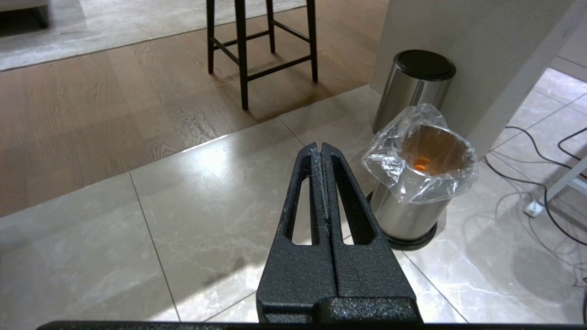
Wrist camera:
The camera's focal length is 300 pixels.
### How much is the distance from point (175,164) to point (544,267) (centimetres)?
122.2 centimetres.

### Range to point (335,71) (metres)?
1.596 metres.

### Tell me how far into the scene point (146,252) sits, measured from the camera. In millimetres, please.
856 millimetres.

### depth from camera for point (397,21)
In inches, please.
45.5 inches.

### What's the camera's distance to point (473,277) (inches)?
32.6 inches.

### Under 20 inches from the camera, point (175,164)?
Nope.

